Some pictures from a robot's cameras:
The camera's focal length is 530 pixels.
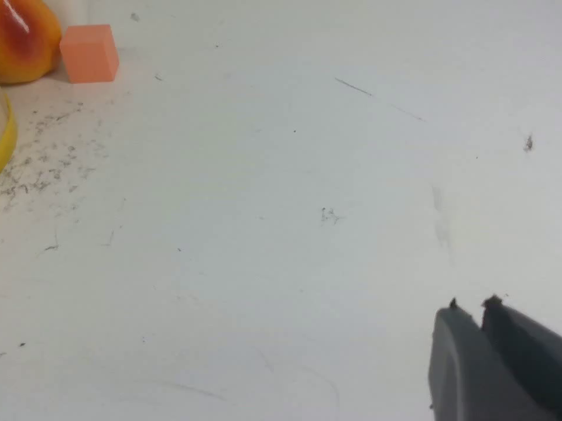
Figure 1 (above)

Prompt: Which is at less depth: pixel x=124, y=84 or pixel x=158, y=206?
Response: Pixel x=158, y=206.

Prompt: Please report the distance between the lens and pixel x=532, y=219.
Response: 307 millimeters.

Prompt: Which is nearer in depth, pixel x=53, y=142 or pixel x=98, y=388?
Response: Pixel x=98, y=388.

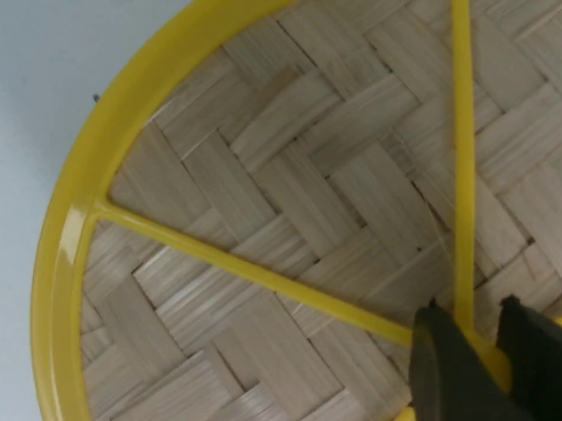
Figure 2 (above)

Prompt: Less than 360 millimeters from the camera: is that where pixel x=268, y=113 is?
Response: Yep.

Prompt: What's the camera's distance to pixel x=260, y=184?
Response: 149 millimeters.

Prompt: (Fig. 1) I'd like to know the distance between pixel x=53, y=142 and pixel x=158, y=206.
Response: 115 millimeters.

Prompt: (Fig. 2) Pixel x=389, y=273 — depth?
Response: 144 millimeters.

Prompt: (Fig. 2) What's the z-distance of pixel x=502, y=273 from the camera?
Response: 143 millimeters.

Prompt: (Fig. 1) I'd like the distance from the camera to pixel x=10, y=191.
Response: 343 millimeters.

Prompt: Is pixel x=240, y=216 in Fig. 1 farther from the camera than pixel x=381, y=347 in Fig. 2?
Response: Yep.

